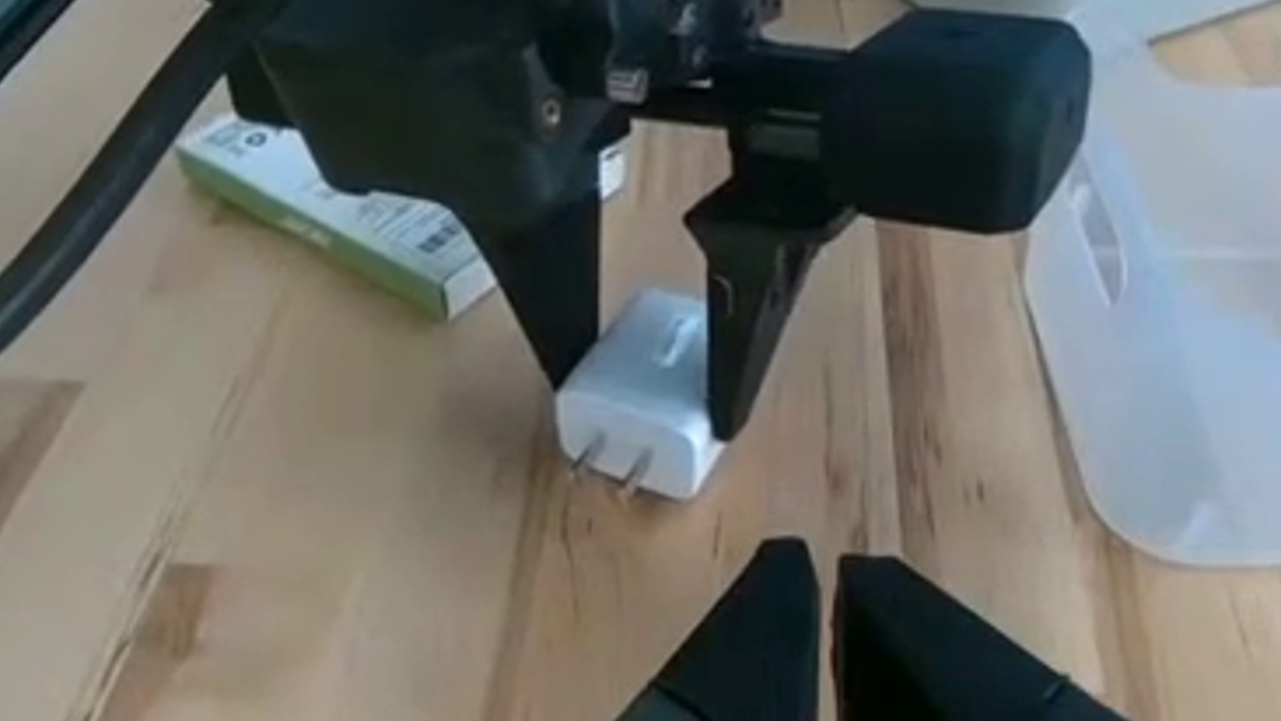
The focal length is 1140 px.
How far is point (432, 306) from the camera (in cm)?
33.0
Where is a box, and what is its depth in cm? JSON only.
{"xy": [393, 239], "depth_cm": 33.4}
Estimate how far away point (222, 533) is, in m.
0.277
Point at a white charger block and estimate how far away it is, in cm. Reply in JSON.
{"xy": [642, 439], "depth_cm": 27.8}
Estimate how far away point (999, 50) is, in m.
0.209
